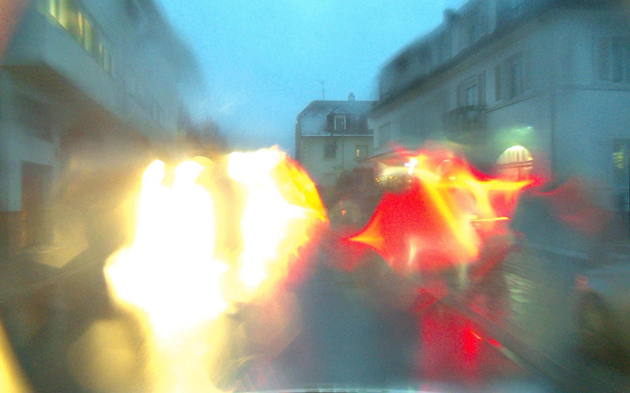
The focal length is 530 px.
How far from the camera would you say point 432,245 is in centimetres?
974

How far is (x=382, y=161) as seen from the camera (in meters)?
37.9

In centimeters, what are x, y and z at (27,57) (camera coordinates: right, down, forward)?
(-673, -299, 1217)

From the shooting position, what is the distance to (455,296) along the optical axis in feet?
25.3

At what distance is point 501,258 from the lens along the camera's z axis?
10104mm

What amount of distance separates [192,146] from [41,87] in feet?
102

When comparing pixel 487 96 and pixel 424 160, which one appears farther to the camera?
pixel 424 160

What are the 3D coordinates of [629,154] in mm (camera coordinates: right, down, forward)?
(10871, -1296, 18611)

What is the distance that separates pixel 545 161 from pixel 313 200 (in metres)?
14.9

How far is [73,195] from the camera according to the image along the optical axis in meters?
19.0

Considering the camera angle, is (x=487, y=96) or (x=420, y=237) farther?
(x=487, y=96)

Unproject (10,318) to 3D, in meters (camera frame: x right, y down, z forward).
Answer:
(-7.14, 2.75, 12.23)

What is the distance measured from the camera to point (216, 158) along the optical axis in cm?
4558

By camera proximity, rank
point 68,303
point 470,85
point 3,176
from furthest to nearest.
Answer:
point 470,85
point 68,303
point 3,176

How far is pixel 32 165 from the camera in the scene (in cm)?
1437

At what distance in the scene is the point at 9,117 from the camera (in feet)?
40.4

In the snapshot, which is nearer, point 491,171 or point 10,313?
point 10,313

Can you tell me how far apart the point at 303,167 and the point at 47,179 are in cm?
3605

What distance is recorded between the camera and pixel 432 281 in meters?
8.98

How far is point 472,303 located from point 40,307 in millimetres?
12562

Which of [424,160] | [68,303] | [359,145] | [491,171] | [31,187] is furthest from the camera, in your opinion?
[359,145]

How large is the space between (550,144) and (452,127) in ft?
20.0

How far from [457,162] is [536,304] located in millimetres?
19283
